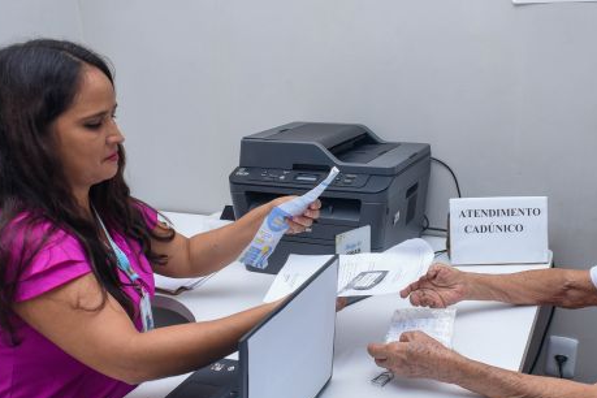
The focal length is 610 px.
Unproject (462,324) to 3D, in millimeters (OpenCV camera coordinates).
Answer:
(373, 286, 1346)

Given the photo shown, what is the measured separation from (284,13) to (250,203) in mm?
667

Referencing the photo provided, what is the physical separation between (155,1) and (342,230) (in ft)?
3.84

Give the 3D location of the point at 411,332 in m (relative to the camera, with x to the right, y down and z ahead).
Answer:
(0.22, 0.26, 1.15)

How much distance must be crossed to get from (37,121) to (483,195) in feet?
4.22

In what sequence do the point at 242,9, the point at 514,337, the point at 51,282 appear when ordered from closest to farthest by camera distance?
the point at 51,282
the point at 514,337
the point at 242,9

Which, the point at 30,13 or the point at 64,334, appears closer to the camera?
the point at 64,334

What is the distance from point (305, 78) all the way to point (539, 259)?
96 centimetres

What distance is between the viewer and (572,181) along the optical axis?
176cm

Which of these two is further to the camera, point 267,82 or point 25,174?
point 267,82

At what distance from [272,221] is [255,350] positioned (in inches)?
27.9

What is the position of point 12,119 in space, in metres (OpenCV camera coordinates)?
(-0.50, -0.14, 1.17)

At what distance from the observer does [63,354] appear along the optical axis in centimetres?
121

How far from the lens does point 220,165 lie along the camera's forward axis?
2.32 metres

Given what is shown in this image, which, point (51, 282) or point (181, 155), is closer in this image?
point (51, 282)

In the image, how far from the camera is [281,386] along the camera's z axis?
92cm

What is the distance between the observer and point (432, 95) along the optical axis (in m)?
1.90

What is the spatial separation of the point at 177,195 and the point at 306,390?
152 centimetres

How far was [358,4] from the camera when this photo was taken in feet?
6.37

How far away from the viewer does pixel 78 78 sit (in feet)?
3.93

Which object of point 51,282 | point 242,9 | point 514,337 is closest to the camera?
point 51,282

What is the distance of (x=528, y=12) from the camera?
1715 millimetres

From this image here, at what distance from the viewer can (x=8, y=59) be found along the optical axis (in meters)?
1.19
